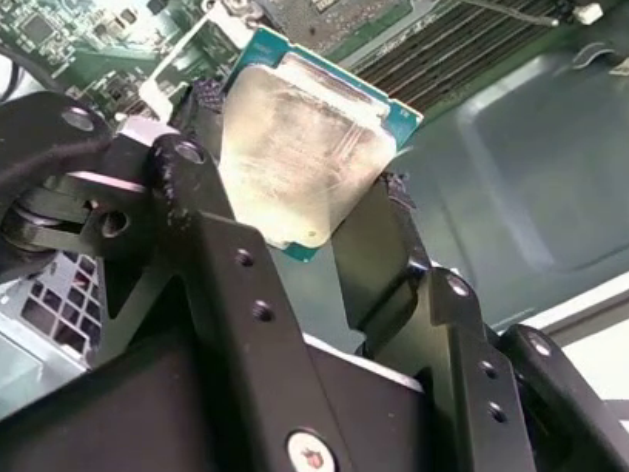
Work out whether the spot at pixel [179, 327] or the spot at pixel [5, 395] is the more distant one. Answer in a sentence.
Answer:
The spot at pixel [5, 395] is further away.
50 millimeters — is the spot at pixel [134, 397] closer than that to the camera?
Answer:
No
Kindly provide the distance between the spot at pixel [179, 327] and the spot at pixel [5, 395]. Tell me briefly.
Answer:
294 millimeters
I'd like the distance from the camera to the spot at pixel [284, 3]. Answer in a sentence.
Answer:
The spot at pixel [284, 3] sits about 277 millimeters away.
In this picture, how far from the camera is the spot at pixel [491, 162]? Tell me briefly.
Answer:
Somewhere near 286 millimeters.
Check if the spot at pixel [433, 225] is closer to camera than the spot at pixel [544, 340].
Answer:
No
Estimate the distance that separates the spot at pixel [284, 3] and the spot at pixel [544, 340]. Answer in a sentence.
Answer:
It's about 209 millimeters.
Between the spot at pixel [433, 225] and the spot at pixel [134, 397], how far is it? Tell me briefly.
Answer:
About 227 millimeters apart.
